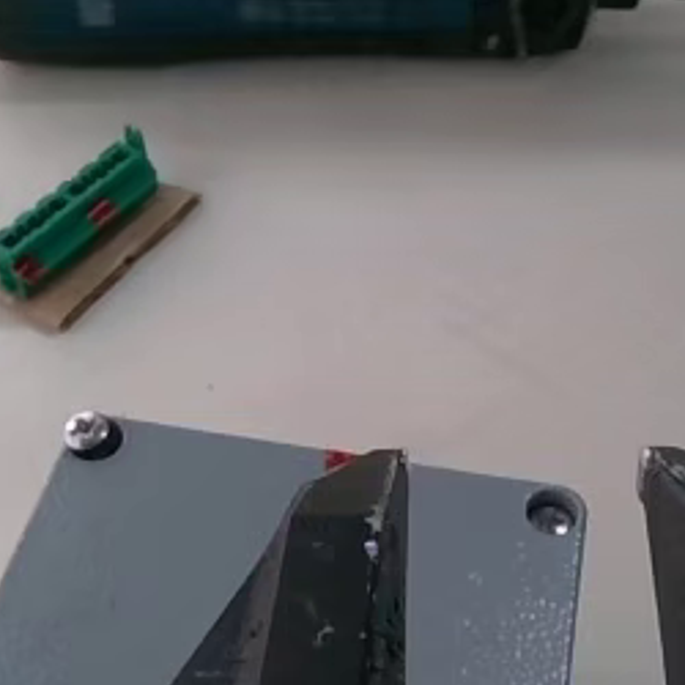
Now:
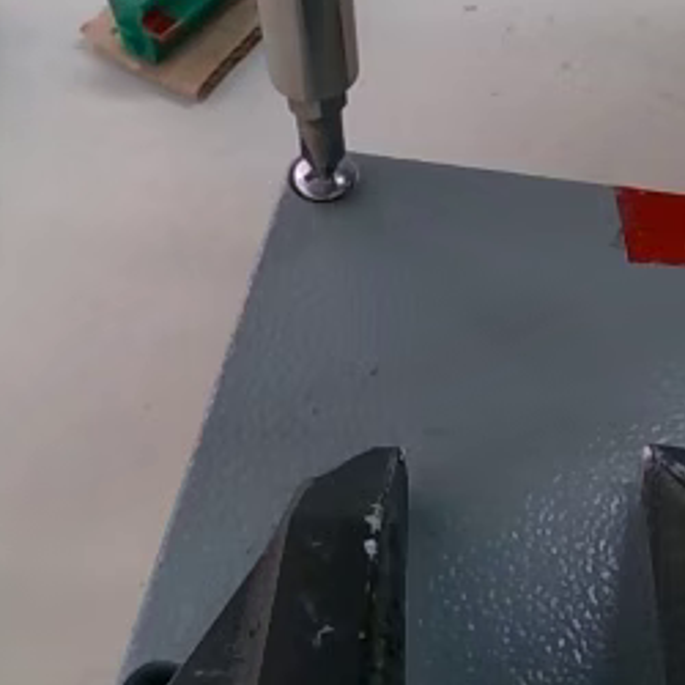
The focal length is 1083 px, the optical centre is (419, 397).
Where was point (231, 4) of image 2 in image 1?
[94, 250]
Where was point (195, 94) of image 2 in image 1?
[58, 326]
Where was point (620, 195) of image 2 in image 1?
[328, 456]
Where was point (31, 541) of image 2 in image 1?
out of view
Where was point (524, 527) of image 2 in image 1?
out of view
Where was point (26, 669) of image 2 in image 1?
out of view
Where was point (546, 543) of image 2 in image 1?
out of view
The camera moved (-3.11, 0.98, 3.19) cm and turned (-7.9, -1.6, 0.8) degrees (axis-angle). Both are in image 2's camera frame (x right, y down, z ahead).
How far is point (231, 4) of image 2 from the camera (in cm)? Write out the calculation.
In image 1: (94, 250)
Lens distortion: small
With the camera's turn undone = (94, 250) rotated by (7.9, 1.6, -0.8) degrees = (115, 100)
Disparity in x = 115 − 231 = -116 px
Pixels from centre = 115 − 419 = -304 px
Depth = (focal length × move right − pixels from centre × move ahead) ÷ disparity = (1083 × (-3.11) − (-304) × 3.19) ÷ (-116) = (-3368.13 − (-969.76)) ÷ (-116) = -2398.37 ÷ (-116) = 20.7 cm
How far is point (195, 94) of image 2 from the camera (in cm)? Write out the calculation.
In image 1: (58, 326)
Lens distortion: small
With the camera's turn undone = (58, 326) rotated by (7.9, 1.6, -0.8) degrees = (83, 180)
Disparity in x = 83 − 195 = -112 px
Pixels from centre = 83 − 419 = -336 px
Depth = (focal length × move right − pixels from centre × move ahead) ÷ disparity = (1083 × (-3.11) − (-336) × 3.19) ÷ (-112) = (-3368.13 − (-1071.84)) ÷ (-112) = -2296.29 ÷ (-112) = 20.5 cm
